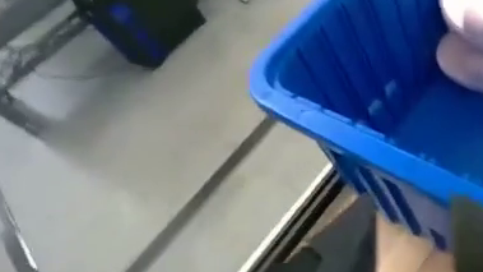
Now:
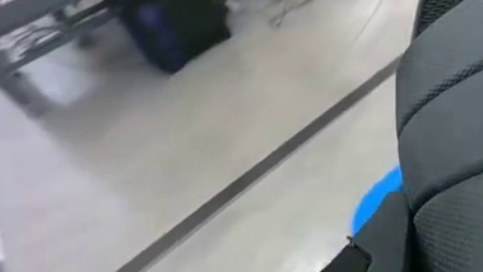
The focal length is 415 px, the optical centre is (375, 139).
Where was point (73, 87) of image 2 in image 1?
[64, 100]
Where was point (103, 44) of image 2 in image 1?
[84, 52]
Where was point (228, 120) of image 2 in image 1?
[216, 101]
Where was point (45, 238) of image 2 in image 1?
[68, 240]
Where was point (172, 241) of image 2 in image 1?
[184, 220]
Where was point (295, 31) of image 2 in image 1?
[264, 4]
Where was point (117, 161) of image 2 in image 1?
[120, 159]
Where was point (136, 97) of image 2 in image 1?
[126, 97]
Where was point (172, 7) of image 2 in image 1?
[140, 2]
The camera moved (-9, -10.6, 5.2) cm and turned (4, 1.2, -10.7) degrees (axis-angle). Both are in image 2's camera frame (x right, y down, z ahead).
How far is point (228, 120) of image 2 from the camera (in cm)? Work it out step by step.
Match in image 1: (216, 101)
Lens distortion: small
Corrected for the turn = (216, 101) rotated by (-4, -1.2, 10.7) degrees = (214, 100)
Parallax in y = 100 - 120 = -20 px
Pixels from centre = 100 - 139 = -39 px
Depth = (focal length * move down - pixels from centre * move ahead) / parallax = (415 * (-10.6) - (-39) * 5.2) / (-20) = (-4399 - (-202.8)) / (-20) = -4196.2 / (-20) = 209.8 cm
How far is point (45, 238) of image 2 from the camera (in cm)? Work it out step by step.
Match in image 1: (68, 240)
Lens distortion: too large to triangulate
Estimated depth ~ 174.1 cm
